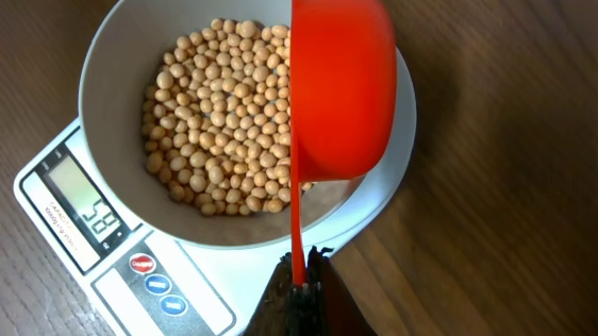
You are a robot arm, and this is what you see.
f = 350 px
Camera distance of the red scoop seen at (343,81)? around 8.8 cm
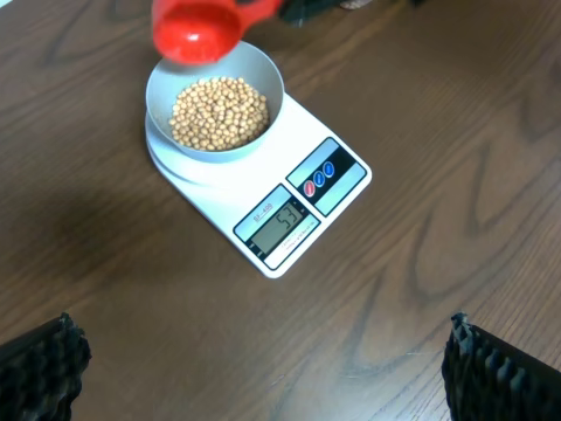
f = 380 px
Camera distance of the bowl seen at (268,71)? around 34.7 cm
